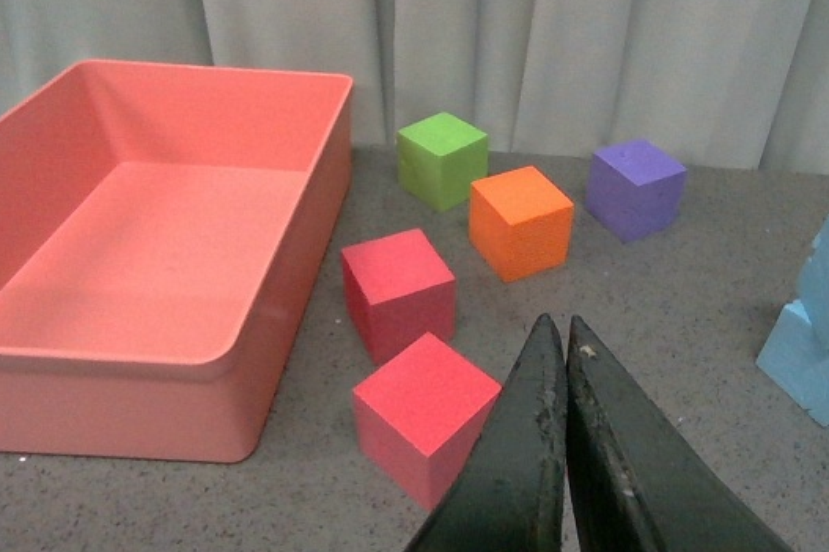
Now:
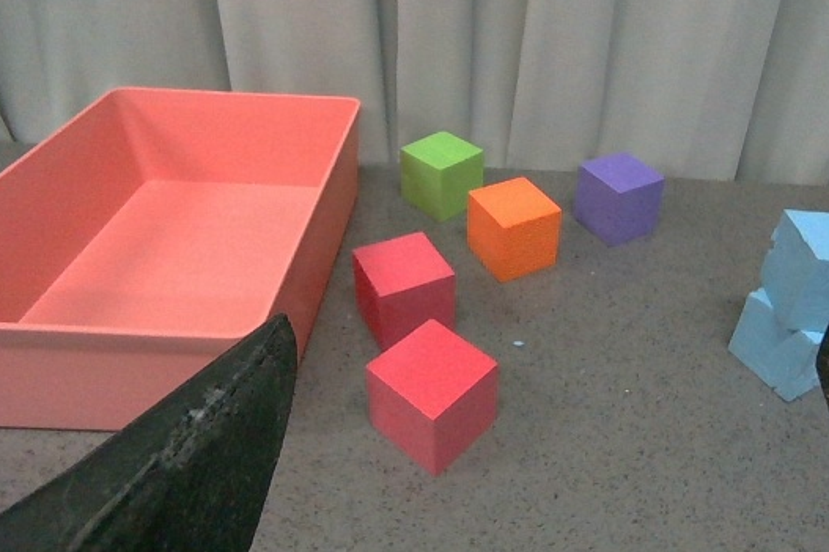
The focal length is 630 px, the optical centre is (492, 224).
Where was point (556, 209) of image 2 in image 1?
[567, 204]
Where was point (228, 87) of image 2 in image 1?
[210, 61]
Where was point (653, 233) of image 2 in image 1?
[671, 228]
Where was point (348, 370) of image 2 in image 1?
[335, 383]
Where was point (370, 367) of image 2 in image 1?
[358, 391]
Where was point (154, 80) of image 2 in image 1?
[129, 52]
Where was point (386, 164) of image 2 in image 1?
[382, 146]
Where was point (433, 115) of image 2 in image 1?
[433, 95]
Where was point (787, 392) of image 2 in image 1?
[822, 415]
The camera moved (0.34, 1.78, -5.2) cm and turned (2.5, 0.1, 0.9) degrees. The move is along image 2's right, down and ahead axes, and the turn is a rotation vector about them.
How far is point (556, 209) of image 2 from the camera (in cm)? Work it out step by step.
Match in image 1: (567, 204)
Lens distortion: small
With the camera's turn undone = (567, 204) rotated by (-2.5, -0.1, -0.9) degrees = (566, 230)
Shift in y = 230 - 209 = 21 px
Pixels from centre = 230 - 224 = 6 px
Depth = (focal length · move down - pixels from centre · move ahead) / shift = (630 · 1.78 - 6 · (-5.2)) / 21 = (1121.4 - (-31.2)) / 21 = 1152.6 / 21 = 54.9 cm
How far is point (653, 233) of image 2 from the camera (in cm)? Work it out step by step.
Match in image 1: (671, 228)
Lens distortion: small
With the camera's turn undone = (671, 228) rotated by (-2.5, -0.1, -0.9) degrees = (670, 253)
Shift in y = 253 - 233 = 20 px
Pixels from centre = 253 - 224 = 29 px
Depth = (focal length · move down - pixels from centre · move ahead) / shift = (630 · 1.78 - 29 · (-5.2)) / 20 = (1121.4 - (-150.8)) / 20 = 1272.2 / 20 = 63.6 cm
